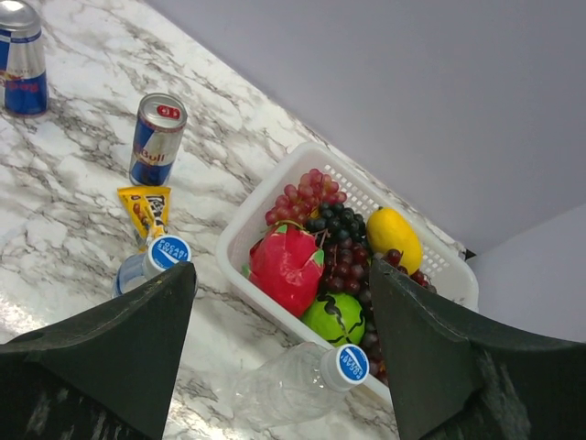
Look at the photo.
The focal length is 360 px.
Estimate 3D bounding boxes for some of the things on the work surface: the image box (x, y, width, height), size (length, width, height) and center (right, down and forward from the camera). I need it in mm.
clear plastic bottle: [232, 342, 137, 88]; [53, 44, 212]; [-13, 161, 337] mm
blue silver drink can: [129, 94, 58, 92]; [50, 49, 133]; [-173, -86, 448] mm

